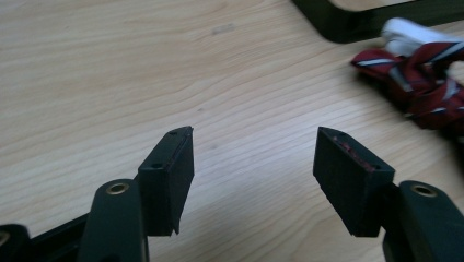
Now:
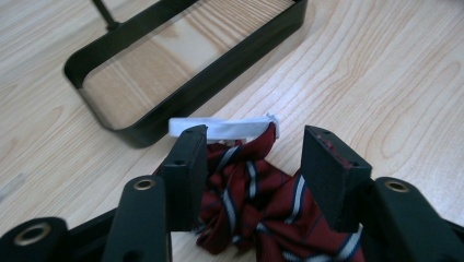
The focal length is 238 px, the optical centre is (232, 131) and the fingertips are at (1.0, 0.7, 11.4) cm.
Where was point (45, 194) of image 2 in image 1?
[252, 42]
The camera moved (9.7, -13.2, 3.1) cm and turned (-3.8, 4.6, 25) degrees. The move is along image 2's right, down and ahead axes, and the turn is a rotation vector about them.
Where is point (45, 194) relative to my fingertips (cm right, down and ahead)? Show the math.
In image 1: (252, 42)
Lens distortion: small
Without the rotation = (252, 42) rotated by (3.8, -4.6, -25) degrees = (190, 28)
Parallax in y = 28 − 194 = -166 px
Pixels from centre = 28 − 131 = -103 px
Depth = (focal length × move down − pixels from centre × move ahead) / parallax = (238 × (-13.2) − (-103) × 3.1) / (-166) = (-3141.6 − (-319.3)) / (-166) = -2822.3 / (-166) = 17.0 cm
Right of the camera ≈ -13.5 cm
Down from the camera ≈ 4.6 cm
Offset = (right, down, depth) − fingertips = (-13.5, 4.6, 17.0) − (1.0, 0.7, 11.4) = (-14.5, 3.9, 5.6) cm
If I closed now, would that point be between the fingertips? no
